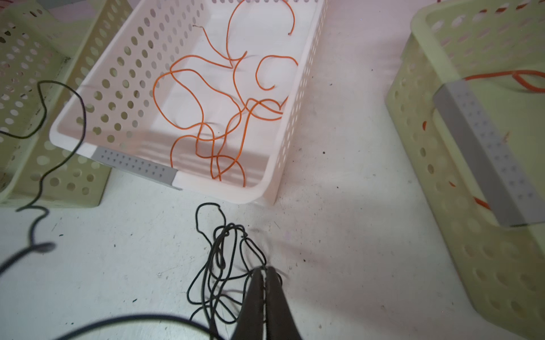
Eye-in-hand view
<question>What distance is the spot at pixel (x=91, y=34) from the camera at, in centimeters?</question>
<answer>22.1 cm</answer>
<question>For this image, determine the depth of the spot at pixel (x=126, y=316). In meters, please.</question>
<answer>0.183 m</answer>
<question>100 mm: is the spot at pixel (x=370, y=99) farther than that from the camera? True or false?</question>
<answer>true</answer>
